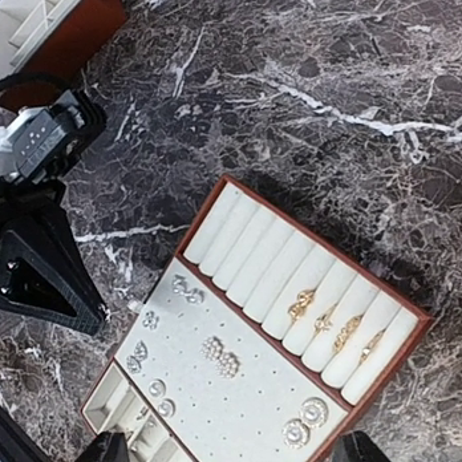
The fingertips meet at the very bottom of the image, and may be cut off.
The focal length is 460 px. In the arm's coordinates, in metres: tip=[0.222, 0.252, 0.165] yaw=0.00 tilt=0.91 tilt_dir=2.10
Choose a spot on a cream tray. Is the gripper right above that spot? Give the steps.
Cream tray: pixel (263, 341)
Where the gripper would land: (394, 396)
Offset right in the image ~ -0.067 m
Offset up in the image ~ 0.033 m
Image right, in the arm's axes = (cos(yaw), sin(yaw)) = (cos(0.00), sin(0.00)) = (1.000, 0.000)
Image up, in the arm's axes = (-sin(yaw), cos(yaw)) = (0.000, 1.000)
Move = offset right * image right + offset up * image up = -0.067 * (1.000, 0.000) + 0.033 * (0.000, 1.000) = (-0.067, 0.033) m
Target = tip + move = (0.222, 0.252) + (-0.067, 0.033) = (0.155, 0.285) m
Distance to move = sqrt((-0.067)**2 + 0.033**2) = 0.075 m
Lined up (within 0.02 m)? 0.075 >= 0.02, so no
